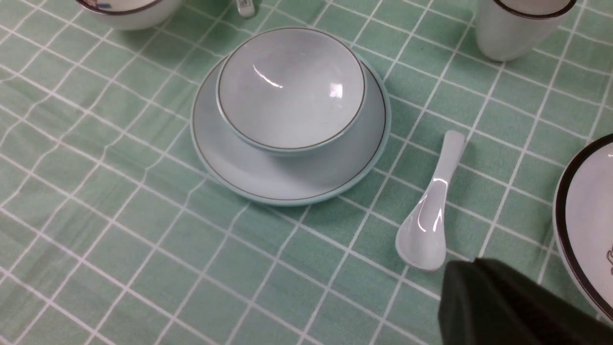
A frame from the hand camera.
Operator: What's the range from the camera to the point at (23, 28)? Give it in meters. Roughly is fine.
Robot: 0.47 meters
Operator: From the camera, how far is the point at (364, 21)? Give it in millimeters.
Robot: 464 millimeters
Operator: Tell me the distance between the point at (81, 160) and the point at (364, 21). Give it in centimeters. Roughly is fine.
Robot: 31 centimeters
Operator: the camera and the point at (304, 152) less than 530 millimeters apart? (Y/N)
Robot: Y
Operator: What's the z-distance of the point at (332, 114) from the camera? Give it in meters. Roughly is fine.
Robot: 0.36 meters
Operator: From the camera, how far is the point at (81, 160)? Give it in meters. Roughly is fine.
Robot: 0.40 meters
